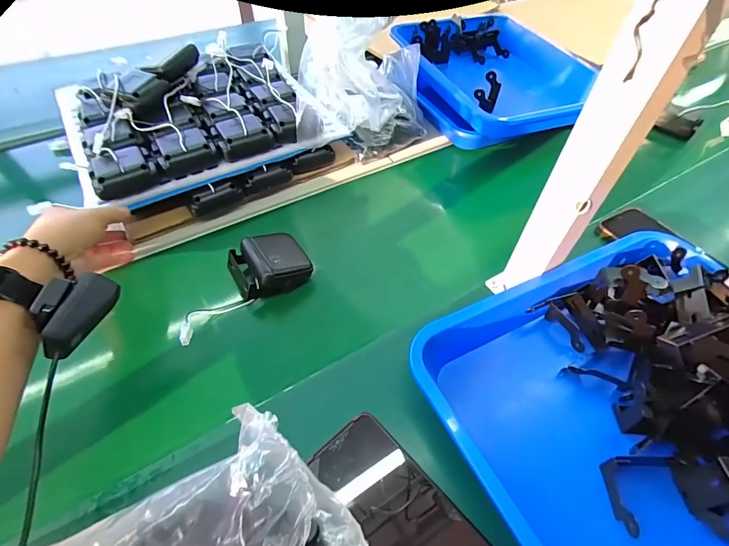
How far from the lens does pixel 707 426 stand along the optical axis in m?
0.339

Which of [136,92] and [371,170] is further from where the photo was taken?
[371,170]

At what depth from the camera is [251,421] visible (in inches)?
10.56

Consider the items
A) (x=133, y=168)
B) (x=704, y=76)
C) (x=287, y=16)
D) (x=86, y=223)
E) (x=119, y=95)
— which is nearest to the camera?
(x=86, y=223)

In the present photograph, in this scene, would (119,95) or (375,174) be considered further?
(375,174)

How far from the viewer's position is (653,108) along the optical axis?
28.2 cm

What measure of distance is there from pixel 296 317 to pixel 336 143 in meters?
0.287

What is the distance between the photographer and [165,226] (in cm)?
49.7

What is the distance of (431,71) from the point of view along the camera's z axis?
62.7cm

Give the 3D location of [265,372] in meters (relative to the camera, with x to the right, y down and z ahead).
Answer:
(-0.105, 0.106, 0.411)

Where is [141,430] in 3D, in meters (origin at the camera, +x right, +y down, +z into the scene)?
(-0.206, 0.145, 0.357)

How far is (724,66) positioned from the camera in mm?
1574

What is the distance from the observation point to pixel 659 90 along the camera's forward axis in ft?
0.893

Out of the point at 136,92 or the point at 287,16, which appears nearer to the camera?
the point at 136,92

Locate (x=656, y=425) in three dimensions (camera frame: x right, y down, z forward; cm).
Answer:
(25.0, 13.1, 33.0)

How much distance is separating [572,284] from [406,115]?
362 mm

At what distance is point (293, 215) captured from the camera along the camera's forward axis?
0.566 meters

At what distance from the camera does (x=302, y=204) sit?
1.894ft

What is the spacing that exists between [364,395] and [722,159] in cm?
76.7

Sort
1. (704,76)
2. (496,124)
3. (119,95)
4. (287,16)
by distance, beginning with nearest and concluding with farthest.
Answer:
1. (119,95)
2. (496,124)
3. (287,16)
4. (704,76)

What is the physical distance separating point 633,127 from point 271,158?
0.409m

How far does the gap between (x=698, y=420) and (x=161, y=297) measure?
0.614 m

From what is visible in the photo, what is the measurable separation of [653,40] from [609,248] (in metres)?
0.239
